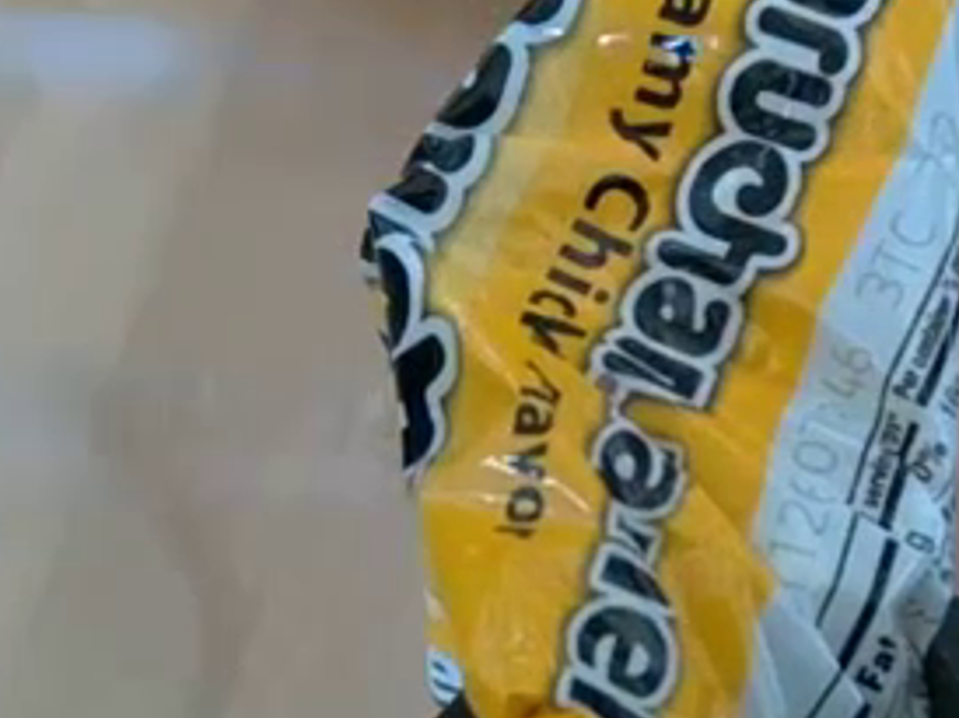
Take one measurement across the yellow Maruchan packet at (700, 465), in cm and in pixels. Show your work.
True size ≈ 4.1 cm
Endpoints: (406, 458), (952, 471)
Size in the image = √((952 - 406)² + (471 - 458)²) = 546 px
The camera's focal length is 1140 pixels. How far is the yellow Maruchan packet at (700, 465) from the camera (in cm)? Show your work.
Distance from the camera = focal length × true size / size in the image = 1140 × 4.1 / 546 = 8.6 cm
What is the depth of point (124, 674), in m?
0.216
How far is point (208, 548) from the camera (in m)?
0.231
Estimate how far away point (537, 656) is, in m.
0.072
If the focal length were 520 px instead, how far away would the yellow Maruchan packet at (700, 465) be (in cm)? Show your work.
Distance from the camera = focal length × true size / size in the image = 520 × 4.1 / 546 = 3.9 cm
